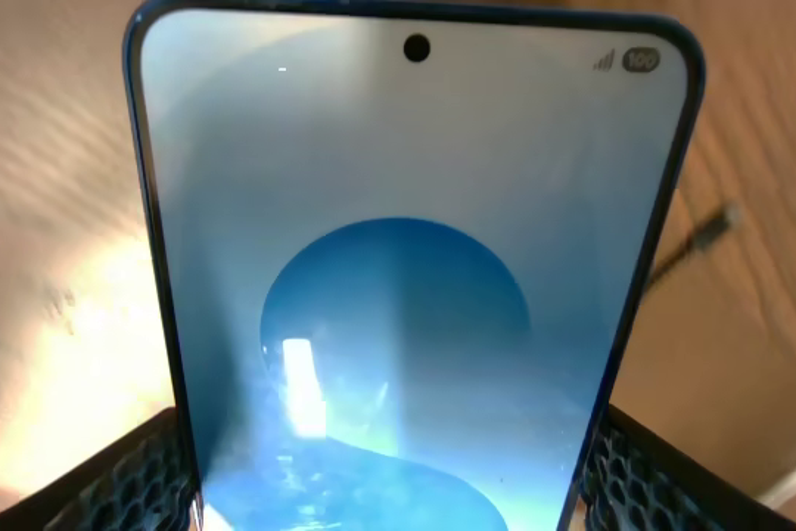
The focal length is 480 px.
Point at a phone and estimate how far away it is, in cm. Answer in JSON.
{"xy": [410, 157], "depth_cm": 6.5}
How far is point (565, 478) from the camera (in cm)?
8.8
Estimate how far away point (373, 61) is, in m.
0.061
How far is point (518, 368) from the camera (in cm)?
7.8
